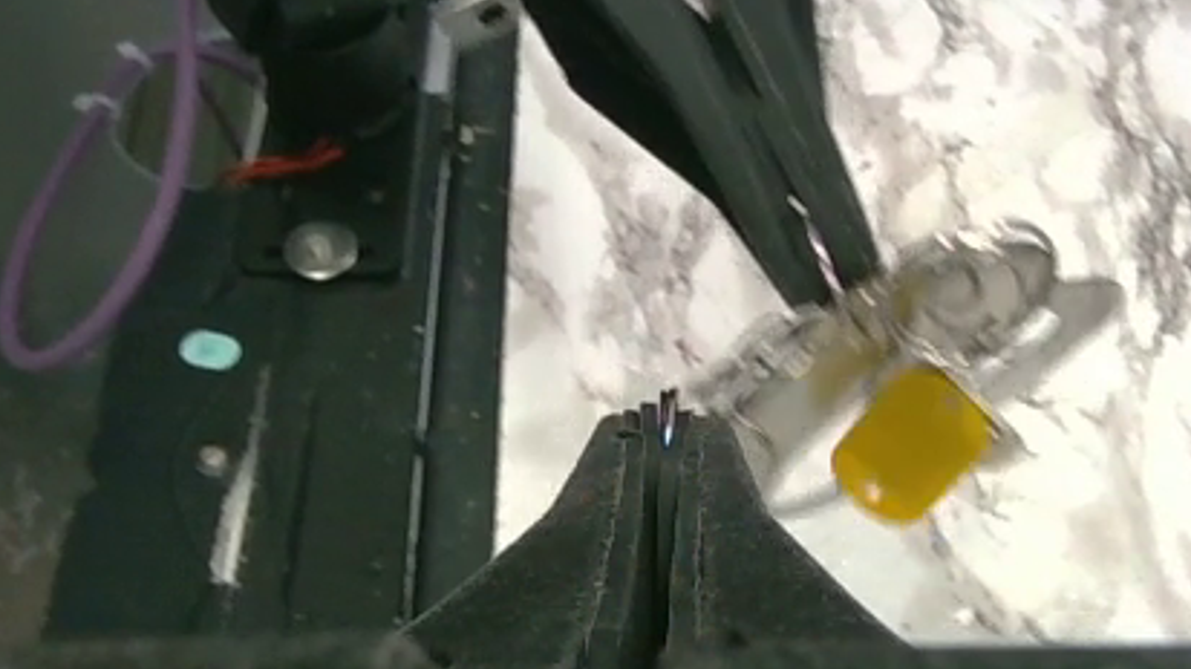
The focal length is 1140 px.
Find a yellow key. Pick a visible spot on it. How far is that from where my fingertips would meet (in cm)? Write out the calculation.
Where the fingertips would meet: at (679, 445), depth ≈ 14.9 cm
Yellow key: at (918, 439), depth ≈ 17.9 cm
Forward = object depth − fingertip depth = 17.9 − 14.9 = 3.0 cm
Right of the fingertips ≈ 3.6 cm
Down from the fingertips ≈ 0.3 cm
Total distance = √(forward² + right² + down²) = √(3.0² + 3.6² + 0.3²) = 4.7 cm
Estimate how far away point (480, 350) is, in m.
0.476
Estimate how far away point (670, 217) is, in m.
0.518
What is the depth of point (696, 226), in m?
0.516
